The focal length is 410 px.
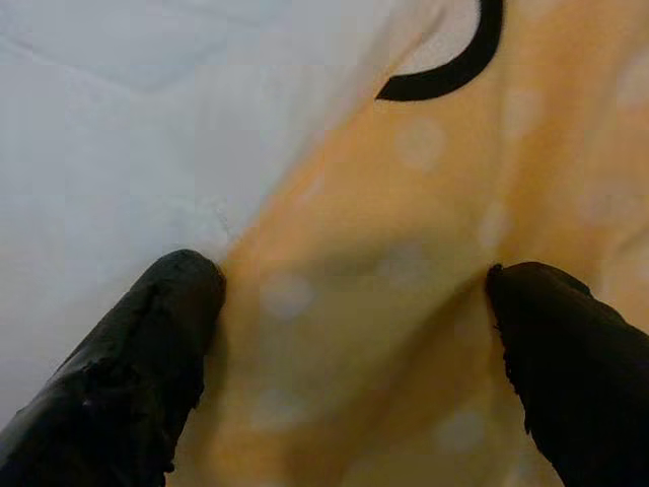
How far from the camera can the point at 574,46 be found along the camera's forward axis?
0.311ft

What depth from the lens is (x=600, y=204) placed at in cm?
9.7

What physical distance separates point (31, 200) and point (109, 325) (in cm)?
5.2

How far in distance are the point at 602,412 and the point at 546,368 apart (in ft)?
0.048

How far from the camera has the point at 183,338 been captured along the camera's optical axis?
0.075 m

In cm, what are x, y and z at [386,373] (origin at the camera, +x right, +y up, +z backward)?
(1.5, -3.1, -9.7)

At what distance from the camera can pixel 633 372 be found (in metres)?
0.060

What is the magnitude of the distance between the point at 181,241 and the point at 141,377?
1.78 inches

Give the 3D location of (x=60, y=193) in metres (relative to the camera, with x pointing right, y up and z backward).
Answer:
(-0.064, 0.012, -0.101)

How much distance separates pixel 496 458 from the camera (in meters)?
0.097

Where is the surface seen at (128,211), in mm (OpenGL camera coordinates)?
(-48, 8, -102)

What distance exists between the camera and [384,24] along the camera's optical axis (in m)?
0.104

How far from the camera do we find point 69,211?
101mm

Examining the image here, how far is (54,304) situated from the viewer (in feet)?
0.327

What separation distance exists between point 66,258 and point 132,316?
0.044 meters

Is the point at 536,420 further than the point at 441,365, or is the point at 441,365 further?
the point at 441,365

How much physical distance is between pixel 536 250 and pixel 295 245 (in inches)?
2.29

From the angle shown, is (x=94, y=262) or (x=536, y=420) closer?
(x=536, y=420)

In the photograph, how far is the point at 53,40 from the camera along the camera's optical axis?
105 millimetres

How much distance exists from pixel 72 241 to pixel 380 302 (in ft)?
0.250
